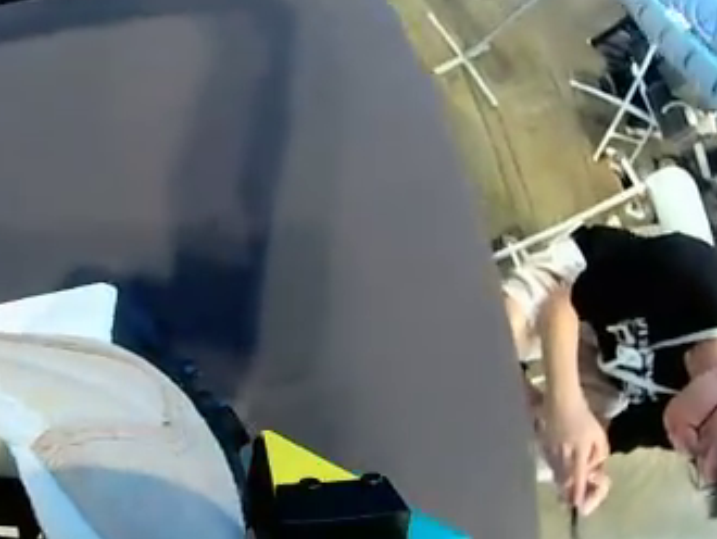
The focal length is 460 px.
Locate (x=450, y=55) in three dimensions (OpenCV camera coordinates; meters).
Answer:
(0.433, -0.869, 1.759)

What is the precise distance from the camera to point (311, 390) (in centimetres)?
43.9

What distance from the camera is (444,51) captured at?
1.750 m

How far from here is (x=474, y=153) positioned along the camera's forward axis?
5.574 ft

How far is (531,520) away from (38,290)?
680mm

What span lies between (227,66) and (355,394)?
14.85 inches

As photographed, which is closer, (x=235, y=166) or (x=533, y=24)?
(x=235, y=166)

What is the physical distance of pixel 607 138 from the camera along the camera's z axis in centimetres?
207.4

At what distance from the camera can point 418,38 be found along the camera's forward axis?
1701mm

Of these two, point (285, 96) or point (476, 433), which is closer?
point (285, 96)

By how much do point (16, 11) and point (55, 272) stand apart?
0.321m

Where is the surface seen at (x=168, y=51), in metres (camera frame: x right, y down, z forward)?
(-0.195, -0.241, 0.429)

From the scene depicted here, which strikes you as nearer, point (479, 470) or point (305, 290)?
point (305, 290)

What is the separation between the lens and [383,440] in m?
0.467

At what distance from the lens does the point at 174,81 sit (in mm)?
426

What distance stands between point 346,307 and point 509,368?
247mm

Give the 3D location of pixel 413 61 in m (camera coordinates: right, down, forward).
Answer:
(0.089, -0.277, 0.583)

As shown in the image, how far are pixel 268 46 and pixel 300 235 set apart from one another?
9.08 inches

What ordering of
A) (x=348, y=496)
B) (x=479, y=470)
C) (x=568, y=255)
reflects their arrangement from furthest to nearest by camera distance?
(x=568, y=255), (x=479, y=470), (x=348, y=496)

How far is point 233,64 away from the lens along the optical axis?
461mm

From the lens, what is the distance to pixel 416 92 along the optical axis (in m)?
0.571

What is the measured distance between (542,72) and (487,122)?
649 mm

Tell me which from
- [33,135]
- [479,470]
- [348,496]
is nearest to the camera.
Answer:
[348,496]
